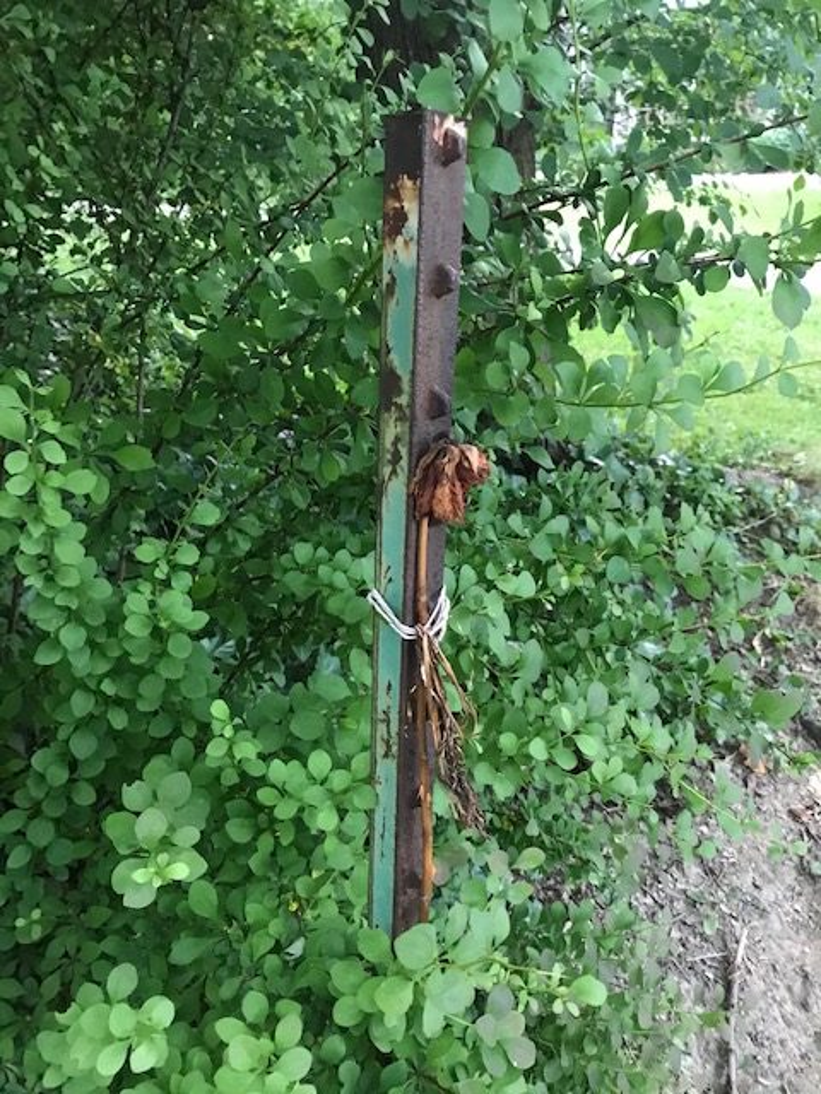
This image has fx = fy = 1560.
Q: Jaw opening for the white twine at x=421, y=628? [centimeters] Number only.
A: 7
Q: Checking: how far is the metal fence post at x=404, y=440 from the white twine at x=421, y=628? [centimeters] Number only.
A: 16
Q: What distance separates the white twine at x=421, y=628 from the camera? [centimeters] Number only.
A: 135
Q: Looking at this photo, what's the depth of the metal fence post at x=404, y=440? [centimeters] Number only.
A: 131
